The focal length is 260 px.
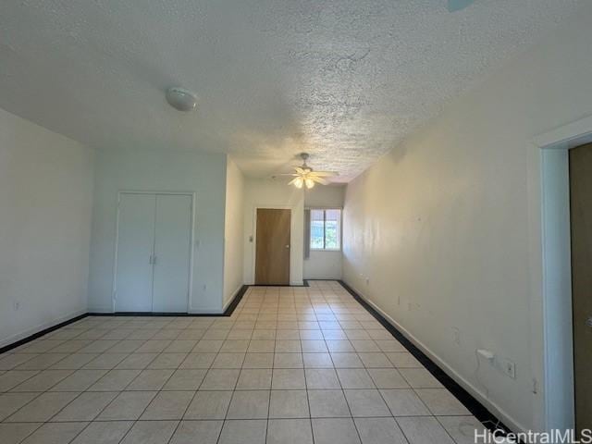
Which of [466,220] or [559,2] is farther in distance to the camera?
[466,220]

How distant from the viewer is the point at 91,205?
4.19 metres

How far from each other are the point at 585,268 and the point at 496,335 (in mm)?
731

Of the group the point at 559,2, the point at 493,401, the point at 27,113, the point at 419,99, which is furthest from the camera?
the point at 27,113

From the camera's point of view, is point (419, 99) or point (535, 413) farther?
point (419, 99)

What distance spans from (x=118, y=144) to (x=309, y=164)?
3.02 m

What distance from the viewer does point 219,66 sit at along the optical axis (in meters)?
2.00

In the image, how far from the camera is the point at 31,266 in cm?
324

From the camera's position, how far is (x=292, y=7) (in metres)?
1.47

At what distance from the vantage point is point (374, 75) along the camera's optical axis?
2.08m

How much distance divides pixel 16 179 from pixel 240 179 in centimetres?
335

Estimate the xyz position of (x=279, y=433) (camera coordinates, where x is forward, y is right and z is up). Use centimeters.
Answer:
(176, -11, -141)

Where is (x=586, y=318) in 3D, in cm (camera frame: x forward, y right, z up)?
(152, 167, -55)

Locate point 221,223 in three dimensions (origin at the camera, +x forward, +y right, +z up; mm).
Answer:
(4340, -1222, -23)

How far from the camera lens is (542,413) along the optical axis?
1.58m

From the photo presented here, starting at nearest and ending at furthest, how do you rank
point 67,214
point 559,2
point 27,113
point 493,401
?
point 559,2 < point 493,401 < point 27,113 < point 67,214

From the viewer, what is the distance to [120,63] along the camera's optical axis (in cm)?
199

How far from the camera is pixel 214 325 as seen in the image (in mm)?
3773

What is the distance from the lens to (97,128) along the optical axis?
3.33 metres

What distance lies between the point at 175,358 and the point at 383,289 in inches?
121

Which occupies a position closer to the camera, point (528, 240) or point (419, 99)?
point (528, 240)

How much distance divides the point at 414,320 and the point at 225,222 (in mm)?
3119

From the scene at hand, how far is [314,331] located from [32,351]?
10.4 ft
